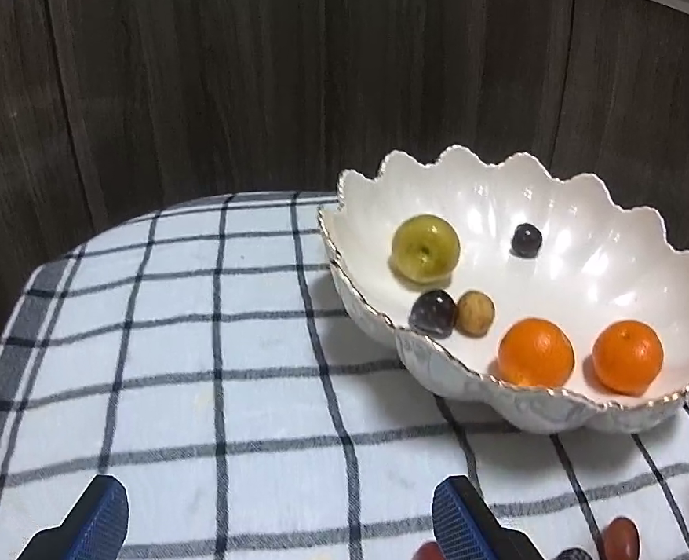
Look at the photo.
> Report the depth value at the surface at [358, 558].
Approximately 0.181 metres
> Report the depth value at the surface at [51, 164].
Approximately 0.441 metres
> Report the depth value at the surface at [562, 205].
Approximately 0.385 metres
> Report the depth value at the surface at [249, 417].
Approximately 0.240 metres
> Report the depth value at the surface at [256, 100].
Approximately 0.659 metres
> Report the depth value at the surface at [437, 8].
Approximately 0.591 metres
